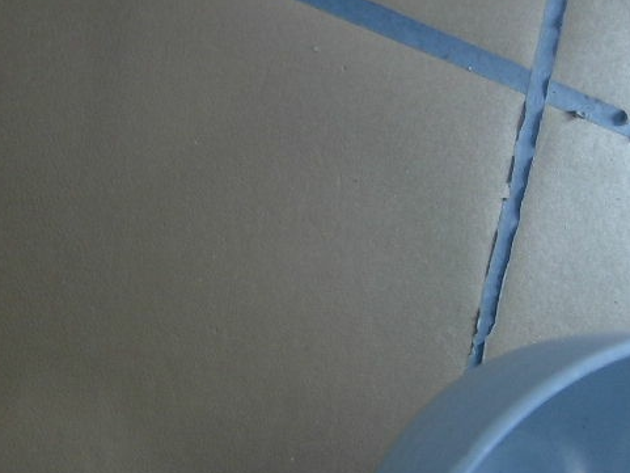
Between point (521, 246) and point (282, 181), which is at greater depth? Point (521, 246).
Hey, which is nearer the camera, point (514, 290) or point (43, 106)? Point (43, 106).
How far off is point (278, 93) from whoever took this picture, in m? 0.204 m.
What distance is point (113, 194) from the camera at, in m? 0.185 m.
